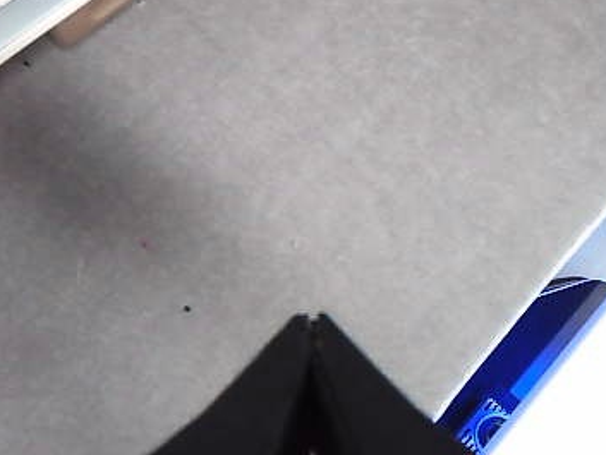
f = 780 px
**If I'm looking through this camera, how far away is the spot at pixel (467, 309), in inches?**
Roughly 14.1 inches

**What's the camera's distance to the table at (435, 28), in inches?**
Roughly 15.6 inches

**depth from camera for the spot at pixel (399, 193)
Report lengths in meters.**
Roughly 0.373 meters

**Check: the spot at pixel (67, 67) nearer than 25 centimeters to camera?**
Nope

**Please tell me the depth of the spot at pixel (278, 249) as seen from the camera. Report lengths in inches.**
Roughly 14.3 inches

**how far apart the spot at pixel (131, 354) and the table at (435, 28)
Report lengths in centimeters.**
Roughly 22.0 centimeters

